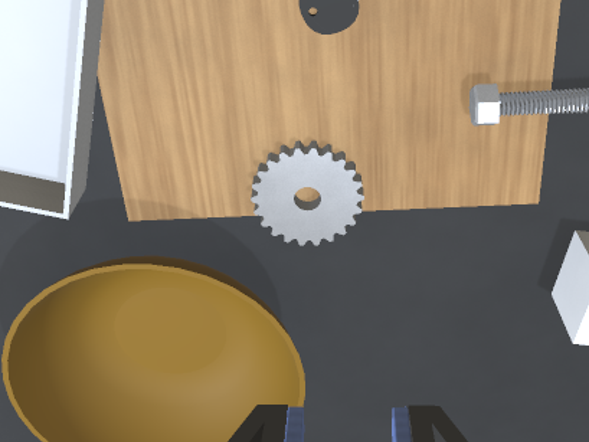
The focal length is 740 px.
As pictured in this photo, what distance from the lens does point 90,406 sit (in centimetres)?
44.8

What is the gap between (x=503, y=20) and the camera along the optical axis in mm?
338

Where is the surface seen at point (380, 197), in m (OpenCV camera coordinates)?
(0.046, -0.012, 0.391)

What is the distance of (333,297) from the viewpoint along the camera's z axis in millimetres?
428

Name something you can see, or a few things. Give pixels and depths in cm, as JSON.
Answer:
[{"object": "bowl", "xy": [147, 367], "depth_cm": 45.6}, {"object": "bolt", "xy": [545, 101], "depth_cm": 34.5}, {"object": "gear", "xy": [317, 176], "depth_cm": 37.5}]

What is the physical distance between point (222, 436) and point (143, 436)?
48 mm

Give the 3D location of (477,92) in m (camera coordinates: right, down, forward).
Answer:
(0.087, -0.061, 0.343)

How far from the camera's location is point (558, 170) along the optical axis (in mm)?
379

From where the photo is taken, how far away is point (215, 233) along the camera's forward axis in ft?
1.338

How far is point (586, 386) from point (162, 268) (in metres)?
0.278

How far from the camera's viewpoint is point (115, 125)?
0.375m

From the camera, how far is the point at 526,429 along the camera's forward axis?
18.93 inches

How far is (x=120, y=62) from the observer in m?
0.357
